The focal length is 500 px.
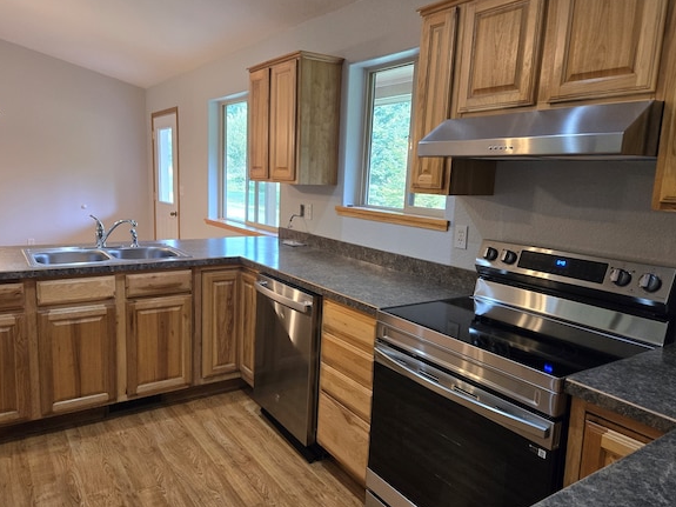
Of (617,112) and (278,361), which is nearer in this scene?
(617,112)

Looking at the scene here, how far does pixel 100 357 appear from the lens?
261cm

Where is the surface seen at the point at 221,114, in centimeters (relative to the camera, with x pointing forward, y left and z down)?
(480, 112, -133)

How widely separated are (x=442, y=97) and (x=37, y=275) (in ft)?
6.63

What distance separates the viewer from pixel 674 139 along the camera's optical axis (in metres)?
1.39

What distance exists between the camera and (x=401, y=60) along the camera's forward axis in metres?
2.79

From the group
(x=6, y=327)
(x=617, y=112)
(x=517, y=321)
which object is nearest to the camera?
(x=617, y=112)

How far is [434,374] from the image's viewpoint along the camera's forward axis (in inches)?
65.1

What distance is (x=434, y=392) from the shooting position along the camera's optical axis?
64.9 inches

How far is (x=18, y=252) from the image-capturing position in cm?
269

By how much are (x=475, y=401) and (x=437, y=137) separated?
37.7 inches

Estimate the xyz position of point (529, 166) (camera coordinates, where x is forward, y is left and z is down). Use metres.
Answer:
(2.05, -0.78, -0.35)

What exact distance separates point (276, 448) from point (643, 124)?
209 cm

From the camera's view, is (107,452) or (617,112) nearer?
(617,112)

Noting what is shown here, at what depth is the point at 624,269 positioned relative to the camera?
1.70m

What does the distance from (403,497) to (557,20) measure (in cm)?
170

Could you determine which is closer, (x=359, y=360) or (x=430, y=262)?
(x=359, y=360)

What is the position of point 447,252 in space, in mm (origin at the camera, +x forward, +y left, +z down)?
(2440, -530, -5)

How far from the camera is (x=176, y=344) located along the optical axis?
9.37 feet

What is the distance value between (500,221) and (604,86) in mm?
770

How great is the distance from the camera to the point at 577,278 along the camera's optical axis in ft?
5.95

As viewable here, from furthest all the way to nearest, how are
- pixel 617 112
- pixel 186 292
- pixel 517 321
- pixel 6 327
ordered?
pixel 186 292 > pixel 6 327 > pixel 517 321 > pixel 617 112

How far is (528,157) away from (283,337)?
1418mm
